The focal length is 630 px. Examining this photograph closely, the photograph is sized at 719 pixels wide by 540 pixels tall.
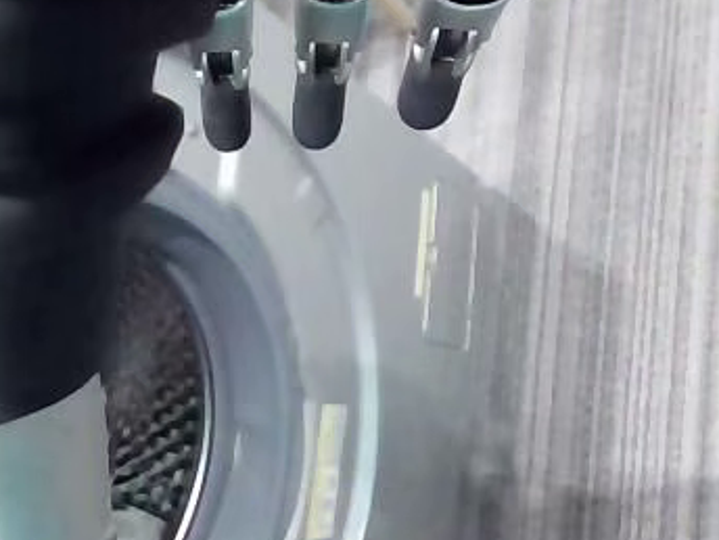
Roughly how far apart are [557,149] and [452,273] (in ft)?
0.564

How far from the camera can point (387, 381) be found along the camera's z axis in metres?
0.500

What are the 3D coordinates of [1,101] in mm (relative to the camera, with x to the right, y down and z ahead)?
(-24, -11, 39)

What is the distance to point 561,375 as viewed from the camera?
24.87 inches

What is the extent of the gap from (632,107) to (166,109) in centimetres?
65.8

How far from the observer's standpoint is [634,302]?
61.4 centimetres

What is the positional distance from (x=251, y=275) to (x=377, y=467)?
194mm

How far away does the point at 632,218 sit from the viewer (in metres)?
0.627

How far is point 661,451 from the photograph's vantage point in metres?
0.585

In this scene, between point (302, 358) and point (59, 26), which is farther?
point (302, 358)

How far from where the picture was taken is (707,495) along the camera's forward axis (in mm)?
565

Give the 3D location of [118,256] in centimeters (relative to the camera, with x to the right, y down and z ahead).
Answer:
(-2.2, -0.1, 5.4)

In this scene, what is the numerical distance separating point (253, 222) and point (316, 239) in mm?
62

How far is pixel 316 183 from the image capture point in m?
0.423

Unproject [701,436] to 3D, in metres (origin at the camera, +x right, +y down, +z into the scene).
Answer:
(0.268, 0.133, 0.574)

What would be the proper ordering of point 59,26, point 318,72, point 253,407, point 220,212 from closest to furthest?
1. point 59,26
2. point 318,72
3. point 220,212
4. point 253,407

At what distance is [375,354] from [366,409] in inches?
1.59

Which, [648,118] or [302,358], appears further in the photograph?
[648,118]

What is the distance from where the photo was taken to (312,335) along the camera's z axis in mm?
428

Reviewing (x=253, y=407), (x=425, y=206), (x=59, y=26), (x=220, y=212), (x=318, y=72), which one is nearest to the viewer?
(x=59, y=26)

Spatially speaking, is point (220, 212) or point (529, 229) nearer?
point (220, 212)

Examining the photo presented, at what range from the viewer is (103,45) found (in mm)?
43

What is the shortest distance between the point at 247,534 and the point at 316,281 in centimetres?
17.3
